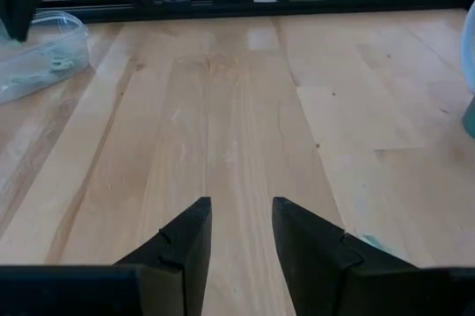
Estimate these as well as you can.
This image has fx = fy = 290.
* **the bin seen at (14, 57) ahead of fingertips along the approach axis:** 224 mm.
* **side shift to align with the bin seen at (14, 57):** Left: 225 mm.
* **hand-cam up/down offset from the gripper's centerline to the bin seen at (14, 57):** Up: 52 mm.
